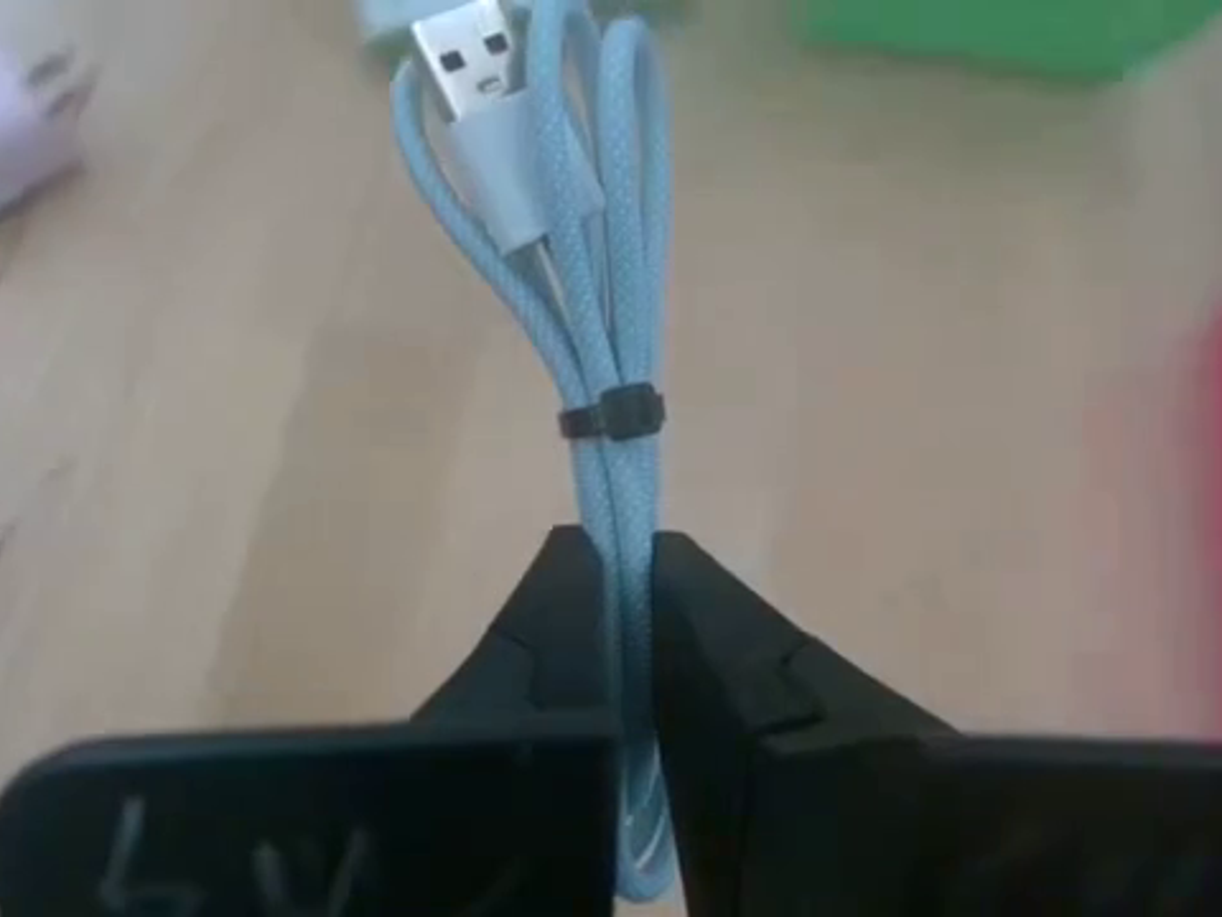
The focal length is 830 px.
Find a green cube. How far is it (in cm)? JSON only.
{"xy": [1075, 39], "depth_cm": 28.0}
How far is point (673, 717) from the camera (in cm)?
7.8
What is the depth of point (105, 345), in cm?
23.6
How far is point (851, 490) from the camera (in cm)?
24.3
